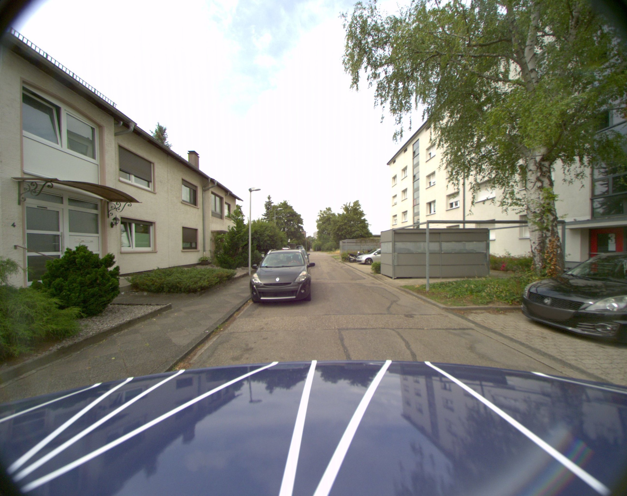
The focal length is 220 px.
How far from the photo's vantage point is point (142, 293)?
20.2 feet

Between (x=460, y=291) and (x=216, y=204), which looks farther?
(x=216, y=204)

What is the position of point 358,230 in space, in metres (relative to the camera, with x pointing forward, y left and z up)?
(28.90, -5.78, 2.57)

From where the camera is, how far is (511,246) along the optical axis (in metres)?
13.2

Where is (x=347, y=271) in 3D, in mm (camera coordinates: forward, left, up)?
(15510, -2321, -1458)

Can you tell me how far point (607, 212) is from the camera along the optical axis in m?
9.88

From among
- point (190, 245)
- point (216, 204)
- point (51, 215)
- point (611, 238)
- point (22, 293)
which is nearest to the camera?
point (22, 293)

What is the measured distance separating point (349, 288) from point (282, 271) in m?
3.64

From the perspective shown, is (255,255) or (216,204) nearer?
(255,255)

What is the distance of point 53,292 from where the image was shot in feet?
11.7

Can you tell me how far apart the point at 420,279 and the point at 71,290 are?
36.0 ft

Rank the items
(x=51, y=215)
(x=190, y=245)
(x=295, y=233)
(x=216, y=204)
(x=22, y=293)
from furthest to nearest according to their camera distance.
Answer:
1. (x=295, y=233)
2. (x=216, y=204)
3. (x=190, y=245)
4. (x=51, y=215)
5. (x=22, y=293)

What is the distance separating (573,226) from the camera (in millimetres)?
9396

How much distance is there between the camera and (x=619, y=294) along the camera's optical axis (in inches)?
143

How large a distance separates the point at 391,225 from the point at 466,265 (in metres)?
23.2

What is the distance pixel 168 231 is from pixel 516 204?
14.4 metres

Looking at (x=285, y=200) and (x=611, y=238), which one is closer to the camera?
(x=611, y=238)

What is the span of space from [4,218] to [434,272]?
527 inches

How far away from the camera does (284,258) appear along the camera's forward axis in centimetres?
715

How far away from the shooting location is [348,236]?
2873cm

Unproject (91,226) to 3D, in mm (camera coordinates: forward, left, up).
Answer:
(7084, 7192, 757)

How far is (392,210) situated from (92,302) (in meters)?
32.8

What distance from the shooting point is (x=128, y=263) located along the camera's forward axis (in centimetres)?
881
